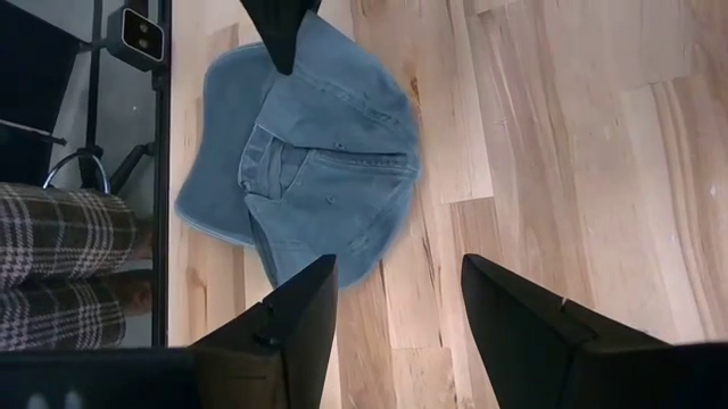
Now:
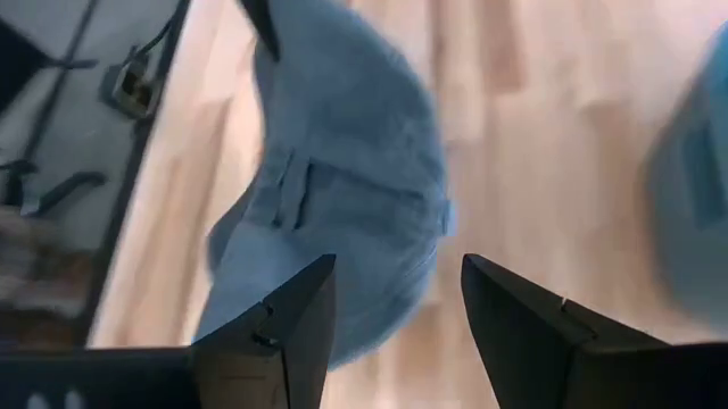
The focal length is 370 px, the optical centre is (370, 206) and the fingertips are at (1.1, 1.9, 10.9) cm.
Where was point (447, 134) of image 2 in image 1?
[484, 4]
